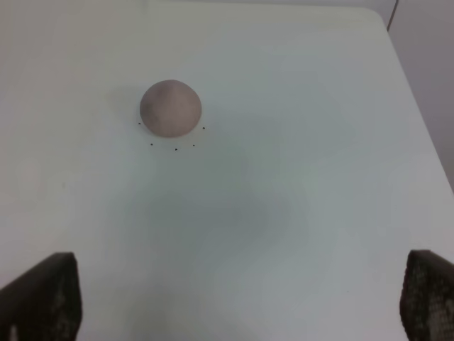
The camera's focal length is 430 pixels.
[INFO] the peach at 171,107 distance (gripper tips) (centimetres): 36.1
